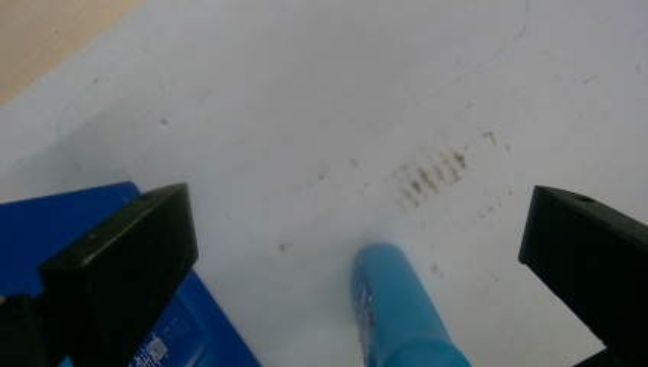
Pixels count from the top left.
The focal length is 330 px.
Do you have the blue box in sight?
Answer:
Yep
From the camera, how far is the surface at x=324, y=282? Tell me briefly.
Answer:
The estimated depth of the surface at x=324, y=282 from the camera is 12.4 inches.
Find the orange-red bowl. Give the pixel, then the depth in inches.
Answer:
This photo doesn't show any orange-red bowl.
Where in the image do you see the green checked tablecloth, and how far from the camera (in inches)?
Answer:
There isn't a green checked tablecloth in this view.
